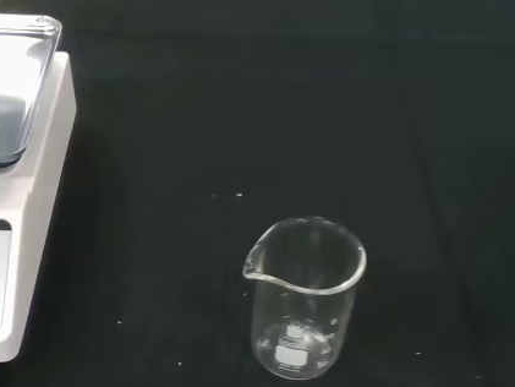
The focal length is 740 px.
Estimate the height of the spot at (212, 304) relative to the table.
It's 0.000 m up.
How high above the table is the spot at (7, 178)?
It's 0.060 m up.
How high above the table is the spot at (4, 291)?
Its height is 0.041 m.
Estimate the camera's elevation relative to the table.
The camera is at 0.343 m.
